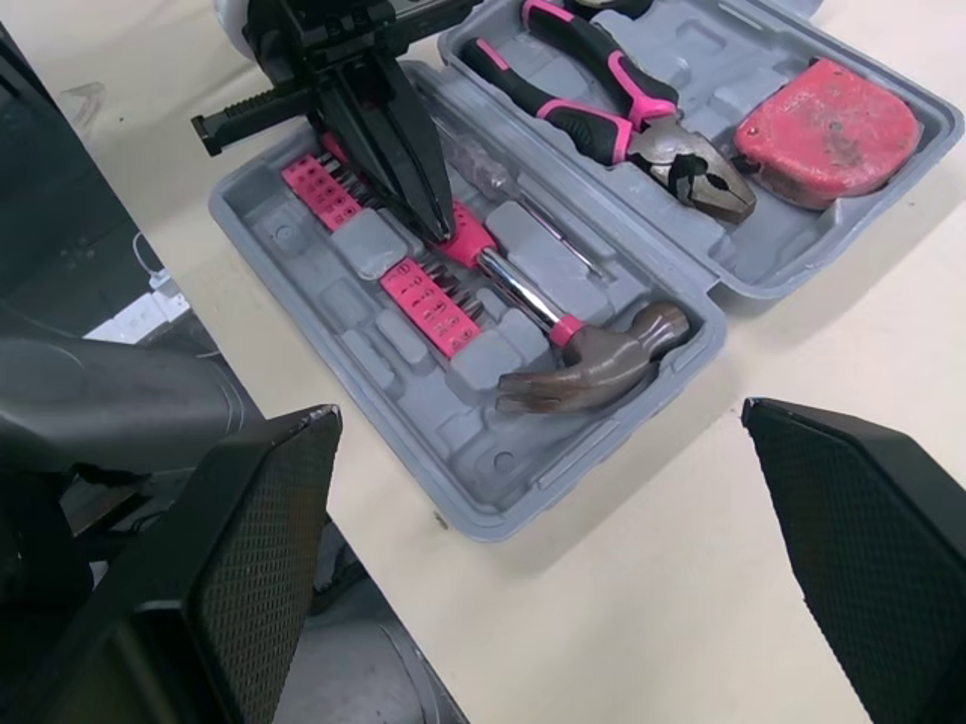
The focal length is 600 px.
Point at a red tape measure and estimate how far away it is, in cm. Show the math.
Position in the image: (823, 130)
Edge pixels: (773, 193), (880, 86)
Size in the image = sqrt((880 - 773)^2 + (193 - 86)^2) = 151 px
Actual size ≈ 5.9 cm
Depth = focal length * actual size / size in the image = 600 * 5.9 / 151 = 23.4 cm
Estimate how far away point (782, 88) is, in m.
0.24
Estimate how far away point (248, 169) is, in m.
0.26
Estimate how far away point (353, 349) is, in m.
0.23
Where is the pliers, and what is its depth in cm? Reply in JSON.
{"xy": [648, 106], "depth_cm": 24.8}
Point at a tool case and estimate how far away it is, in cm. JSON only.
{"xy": [453, 483], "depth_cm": 20.6}
